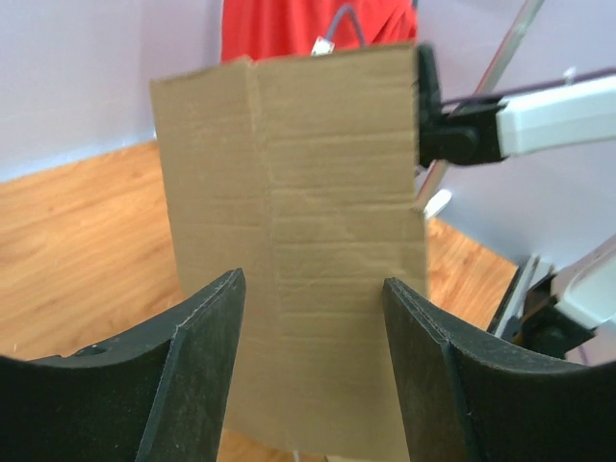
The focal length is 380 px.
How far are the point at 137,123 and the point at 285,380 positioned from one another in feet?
2.328

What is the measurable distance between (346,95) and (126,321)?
0.432m

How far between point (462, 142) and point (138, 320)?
0.428 meters

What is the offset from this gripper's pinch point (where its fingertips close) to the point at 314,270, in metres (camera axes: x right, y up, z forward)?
(0.001, 0.003, 0.011)

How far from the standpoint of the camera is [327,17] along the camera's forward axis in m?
0.593

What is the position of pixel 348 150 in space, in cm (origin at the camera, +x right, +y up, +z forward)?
(1.4, 3.2, 14.6)

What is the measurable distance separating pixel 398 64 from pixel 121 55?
672 mm

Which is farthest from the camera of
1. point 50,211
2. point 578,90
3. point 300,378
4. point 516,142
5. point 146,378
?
point 50,211

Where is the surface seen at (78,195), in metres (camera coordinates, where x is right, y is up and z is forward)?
(-0.378, 0.062, 0.597)

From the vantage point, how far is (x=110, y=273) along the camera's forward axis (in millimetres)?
506

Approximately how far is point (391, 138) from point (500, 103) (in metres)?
0.284

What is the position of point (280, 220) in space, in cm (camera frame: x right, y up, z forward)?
(-1.4, 0.6, 16.0)

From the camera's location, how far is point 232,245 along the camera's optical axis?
174mm

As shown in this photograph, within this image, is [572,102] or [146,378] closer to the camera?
[146,378]

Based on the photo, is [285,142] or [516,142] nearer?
[285,142]

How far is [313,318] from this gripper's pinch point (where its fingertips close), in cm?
2.5

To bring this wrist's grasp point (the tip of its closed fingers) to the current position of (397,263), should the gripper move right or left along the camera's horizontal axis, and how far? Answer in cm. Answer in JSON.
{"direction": "right", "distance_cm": 3.4}

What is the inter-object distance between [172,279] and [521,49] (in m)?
0.662

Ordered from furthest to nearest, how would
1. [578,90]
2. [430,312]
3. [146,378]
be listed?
[578,90]
[430,312]
[146,378]

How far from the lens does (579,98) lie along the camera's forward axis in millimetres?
328

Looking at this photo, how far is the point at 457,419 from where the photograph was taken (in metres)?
0.070

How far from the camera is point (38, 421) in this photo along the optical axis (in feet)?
0.149

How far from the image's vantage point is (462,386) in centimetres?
6.8

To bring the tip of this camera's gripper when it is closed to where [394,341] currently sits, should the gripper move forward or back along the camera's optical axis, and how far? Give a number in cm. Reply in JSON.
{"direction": "back", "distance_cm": 2.3}

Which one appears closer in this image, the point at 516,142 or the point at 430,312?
the point at 430,312

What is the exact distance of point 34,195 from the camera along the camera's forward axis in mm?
575

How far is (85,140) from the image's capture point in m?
0.670
